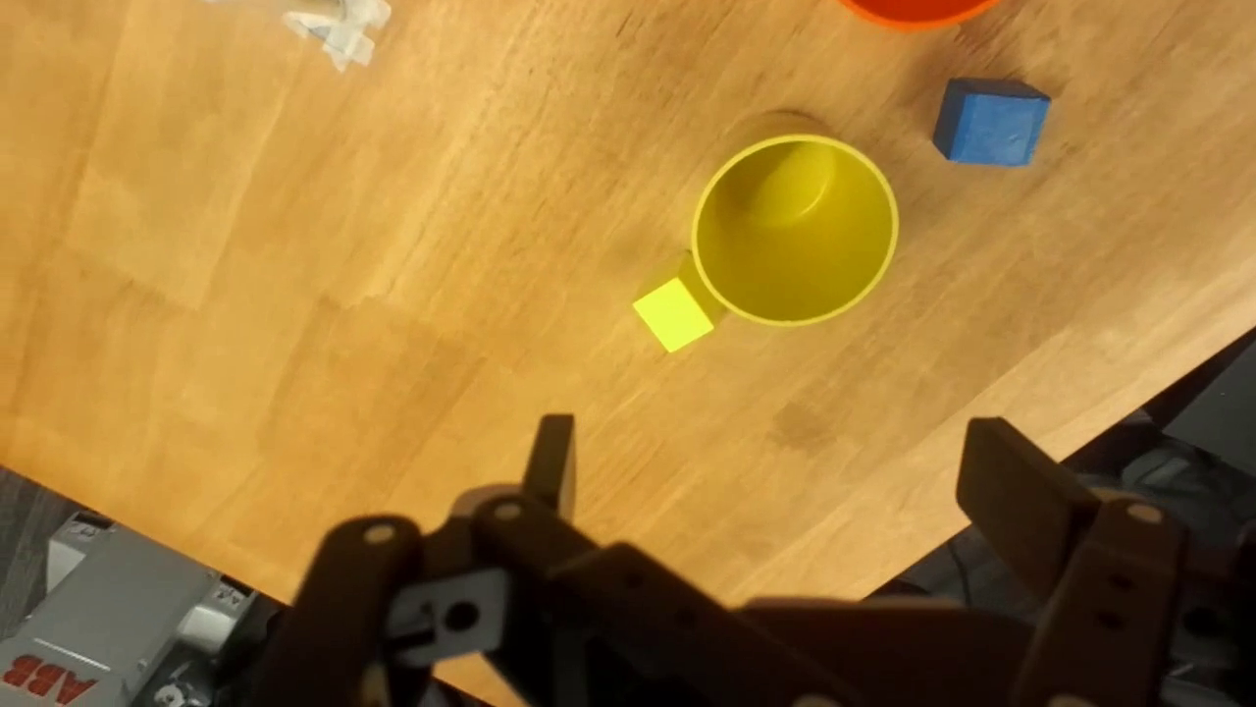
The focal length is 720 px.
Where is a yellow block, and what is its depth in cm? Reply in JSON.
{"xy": [678, 307], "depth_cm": 35.4}
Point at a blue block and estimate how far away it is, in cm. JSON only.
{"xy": [992, 116], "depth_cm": 29.5}
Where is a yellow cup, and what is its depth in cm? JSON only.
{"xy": [796, 217], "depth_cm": 34.8}
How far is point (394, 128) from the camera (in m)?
0.354
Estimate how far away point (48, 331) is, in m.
0.441
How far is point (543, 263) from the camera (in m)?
0.384
